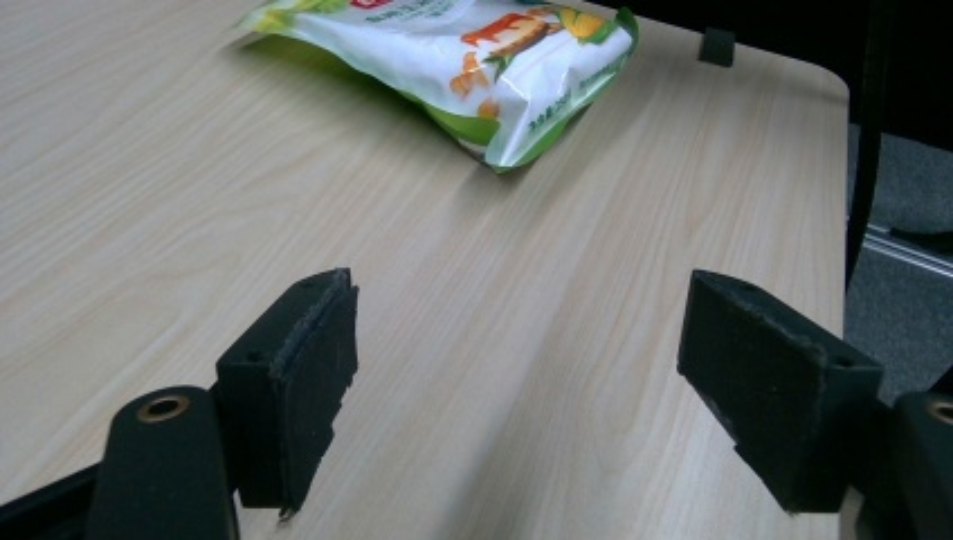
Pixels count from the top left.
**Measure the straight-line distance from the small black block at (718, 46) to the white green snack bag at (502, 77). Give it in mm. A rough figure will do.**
The direct distance between the small black block at (718, 46) and the white green snack bag at (502, 77) works out to 200 mm.

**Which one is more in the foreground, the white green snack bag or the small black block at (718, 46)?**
Of the white green snack bag and the small black block at (718, 46), the lower depth value goes to the white green snack bag.

